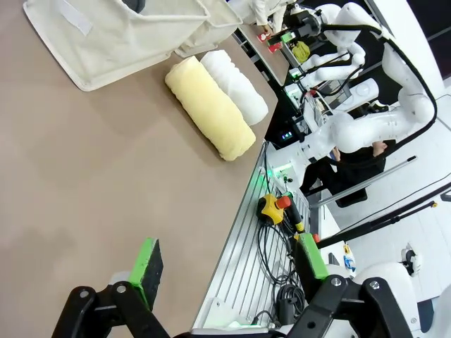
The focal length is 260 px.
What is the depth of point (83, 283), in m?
0.213
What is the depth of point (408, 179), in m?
2.309
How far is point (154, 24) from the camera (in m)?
0.287
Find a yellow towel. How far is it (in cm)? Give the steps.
Pixel: (215, 114)
Opposite edges: (175, 64), (245, 151)
Apparent size = sqrt((245 - 175)^2 + (151 - 64)^2) = 112 px
Physical size: about 21.2 cm
Depth = focal length * physical size / apparent size = 260 * 21.2 / 112 = 49.2 cm
